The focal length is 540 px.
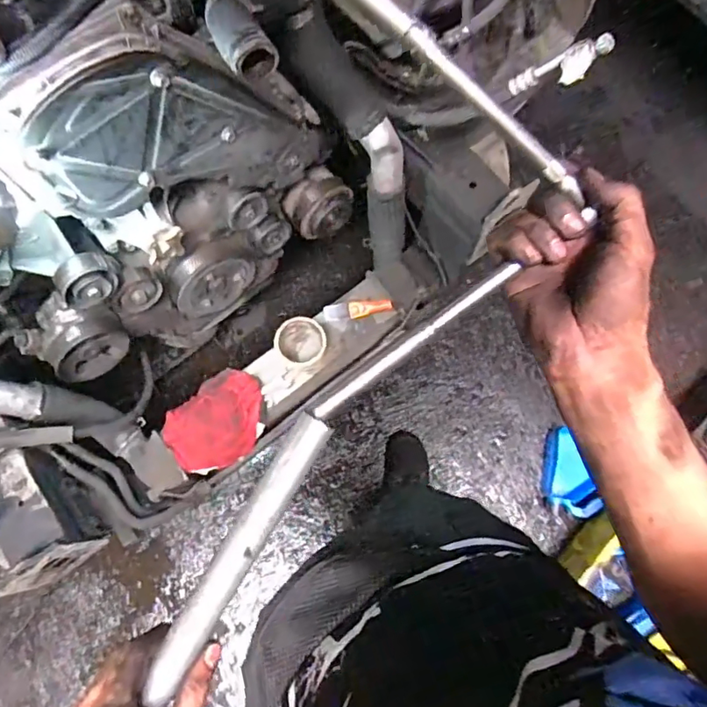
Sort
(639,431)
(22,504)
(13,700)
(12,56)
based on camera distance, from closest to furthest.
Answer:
(639,431) → (12,56) → (22,504) → (13,700)

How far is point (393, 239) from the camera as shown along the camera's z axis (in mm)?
1011

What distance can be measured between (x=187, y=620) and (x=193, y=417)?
59.4cm

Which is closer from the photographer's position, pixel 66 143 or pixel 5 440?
pixel 66 143

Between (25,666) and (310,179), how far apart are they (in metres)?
1.36

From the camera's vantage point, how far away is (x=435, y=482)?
1.46 meters

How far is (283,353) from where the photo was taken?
38.22 inches

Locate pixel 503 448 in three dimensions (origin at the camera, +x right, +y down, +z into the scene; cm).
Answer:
(40.3, 25.7, 146.0)

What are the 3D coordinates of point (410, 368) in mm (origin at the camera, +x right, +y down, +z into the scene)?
(153, 43, 1474)

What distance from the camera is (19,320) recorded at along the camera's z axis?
0.90 m

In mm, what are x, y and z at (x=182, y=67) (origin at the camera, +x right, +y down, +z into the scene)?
(-185, -307, 569)

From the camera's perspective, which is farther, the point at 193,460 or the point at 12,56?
the point at 193,460

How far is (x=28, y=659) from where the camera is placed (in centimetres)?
129.5

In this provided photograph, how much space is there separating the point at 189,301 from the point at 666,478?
741 mm

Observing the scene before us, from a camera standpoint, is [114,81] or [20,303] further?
[20,303]

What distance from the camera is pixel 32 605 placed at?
4.318ft

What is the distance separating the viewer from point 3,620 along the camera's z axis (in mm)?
1309

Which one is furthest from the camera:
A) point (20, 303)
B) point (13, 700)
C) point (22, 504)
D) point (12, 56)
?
point (13, 700)

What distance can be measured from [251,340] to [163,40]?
3.394ft

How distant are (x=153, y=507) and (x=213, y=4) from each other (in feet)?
2.69

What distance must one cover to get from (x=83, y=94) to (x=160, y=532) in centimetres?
112.5

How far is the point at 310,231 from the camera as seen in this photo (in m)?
0.97

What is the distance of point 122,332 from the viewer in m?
0.88
